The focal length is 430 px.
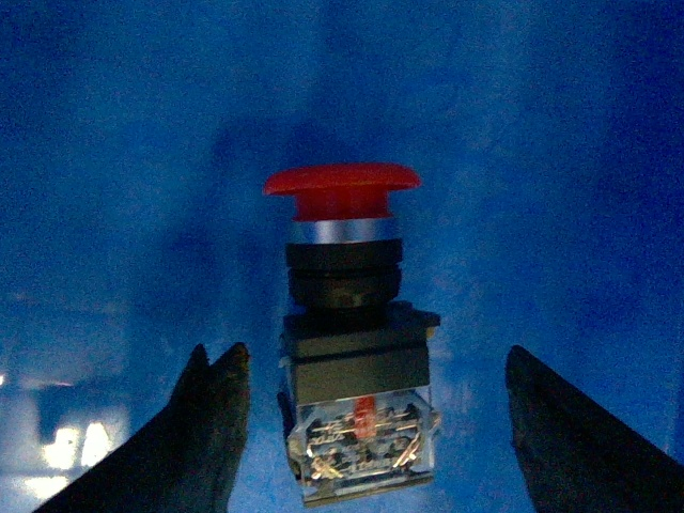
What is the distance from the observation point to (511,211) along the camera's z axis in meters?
0.164

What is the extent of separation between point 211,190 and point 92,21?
0.060 m

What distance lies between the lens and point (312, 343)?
0.101m

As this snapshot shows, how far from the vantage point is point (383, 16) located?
5.81 inches

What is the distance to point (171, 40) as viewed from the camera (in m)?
0.131

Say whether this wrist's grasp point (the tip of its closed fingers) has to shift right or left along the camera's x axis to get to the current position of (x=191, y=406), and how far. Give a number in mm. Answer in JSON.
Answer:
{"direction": "left", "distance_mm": 35}

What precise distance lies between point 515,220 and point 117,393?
152 millimetres

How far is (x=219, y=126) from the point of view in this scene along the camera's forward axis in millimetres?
134

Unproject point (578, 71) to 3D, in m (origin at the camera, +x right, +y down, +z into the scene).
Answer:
(0.095, -0.076, 0.169)

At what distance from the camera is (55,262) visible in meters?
0.125

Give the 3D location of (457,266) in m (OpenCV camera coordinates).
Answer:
(0.043, 0.002, 0.159)

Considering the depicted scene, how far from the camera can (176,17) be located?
5.15 inches

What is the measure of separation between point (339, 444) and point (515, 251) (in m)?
0.104

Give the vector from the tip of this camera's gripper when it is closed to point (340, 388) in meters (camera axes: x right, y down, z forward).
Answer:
(-0.008, 0.008, 0.001)

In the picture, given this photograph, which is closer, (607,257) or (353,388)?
(353,388)

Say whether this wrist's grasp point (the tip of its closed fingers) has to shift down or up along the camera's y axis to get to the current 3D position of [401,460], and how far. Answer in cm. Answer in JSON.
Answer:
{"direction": "down", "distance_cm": 2.8}

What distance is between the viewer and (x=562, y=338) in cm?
17.2

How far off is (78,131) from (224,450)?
0.336ft

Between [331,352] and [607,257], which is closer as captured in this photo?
[331,352]

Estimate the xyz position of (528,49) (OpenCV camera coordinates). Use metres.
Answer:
(0.072, -0.082, 0.163)

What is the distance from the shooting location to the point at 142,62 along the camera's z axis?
0.423 ft

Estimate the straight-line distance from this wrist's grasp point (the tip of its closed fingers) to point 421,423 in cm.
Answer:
2.3

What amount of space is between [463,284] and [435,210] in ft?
0.099

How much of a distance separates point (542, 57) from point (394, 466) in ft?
0.518
